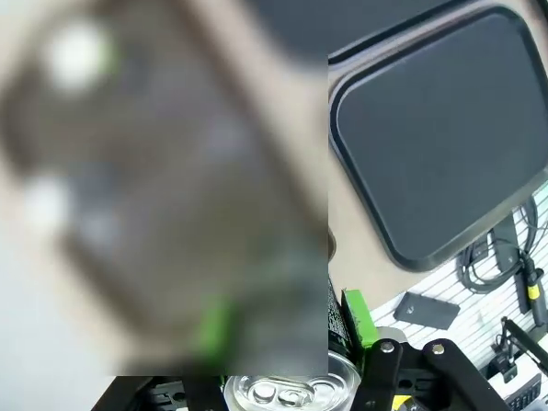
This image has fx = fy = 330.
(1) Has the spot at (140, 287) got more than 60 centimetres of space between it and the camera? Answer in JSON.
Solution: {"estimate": false}
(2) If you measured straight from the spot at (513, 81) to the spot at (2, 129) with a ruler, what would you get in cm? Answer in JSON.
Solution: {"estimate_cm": 66.9}
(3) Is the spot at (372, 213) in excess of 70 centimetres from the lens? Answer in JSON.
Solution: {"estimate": false}
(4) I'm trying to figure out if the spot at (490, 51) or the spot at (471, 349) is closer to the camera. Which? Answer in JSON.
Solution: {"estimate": "spot at (490, 51)"}
